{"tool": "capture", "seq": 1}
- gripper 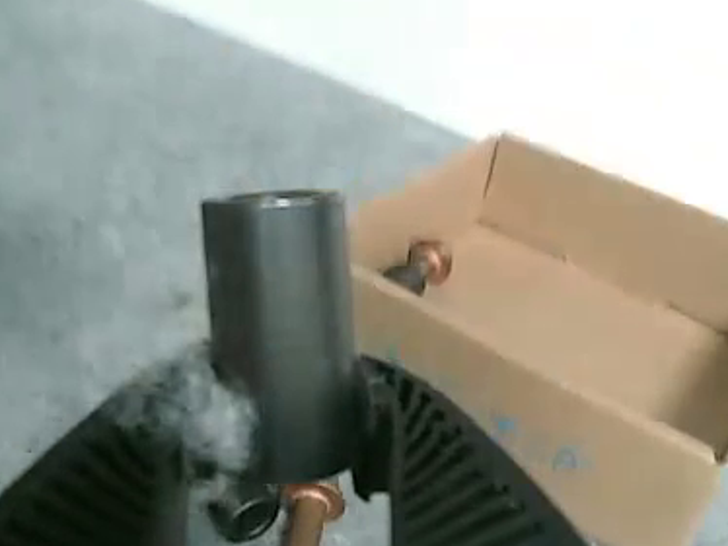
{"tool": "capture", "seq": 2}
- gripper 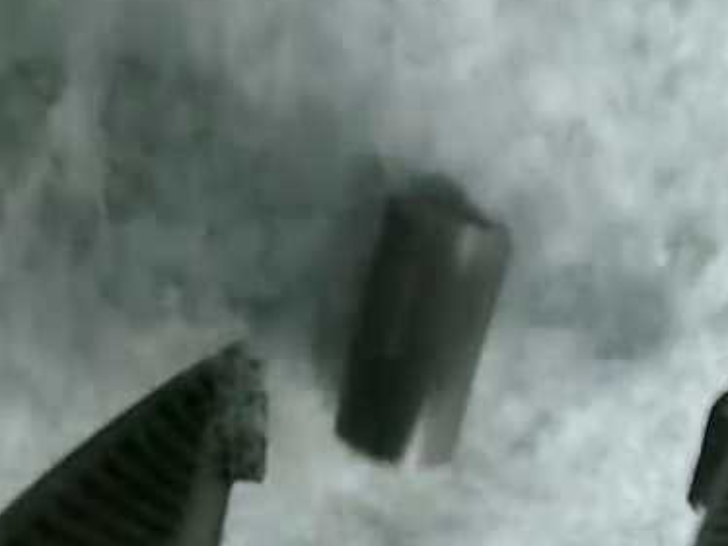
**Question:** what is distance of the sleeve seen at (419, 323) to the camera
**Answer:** 118 mm

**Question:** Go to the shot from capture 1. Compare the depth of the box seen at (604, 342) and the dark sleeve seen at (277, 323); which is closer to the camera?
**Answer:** the dark sleeve

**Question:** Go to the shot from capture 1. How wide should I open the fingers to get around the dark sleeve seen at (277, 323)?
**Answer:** 19 mm

